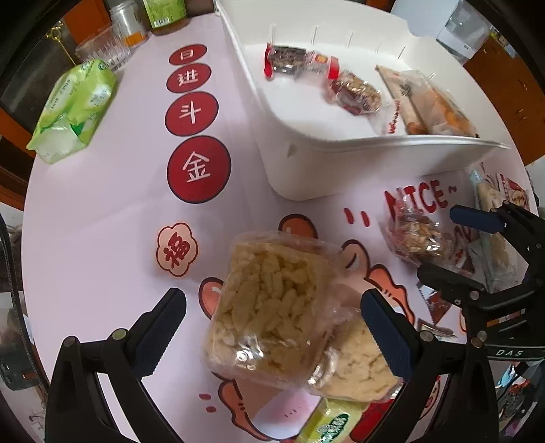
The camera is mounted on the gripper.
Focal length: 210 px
For this image, determine the depth of the spot at pixel (371, 351). Use mm. No need to be exact. Answer in a sentence. Answer: Its depth is about 109 mm.
What distance is the spot at pixel (352, 106) from the camera at in mm? No need to be exact. Tell me briefly. Answer: 162 mm.
What's the depth to the spot at pixel (129, 256) in mm? No need to be exact. Tell me briefly. Answer: 141 mm.
From where this photo was taken, how far away is the spot at pixel (187, 73) in mm? No need to be exact. Tell me briefly. Answer: Roughly 183 mm.
Give me the range from the camera to the spot at pixel (300, 258). Use mm. No need to be exact. Answer in a sentence. Answer: I'd say 116 mm.
Would the spot at pixel (404, 310) be more than 400 mm from the camera in this shot? Answer: no
Checking: how far is the spot at pixel (107, 300) from my camera right now in mm? No need to be exact. Tell me briefly. Answer: Around 132 mm.
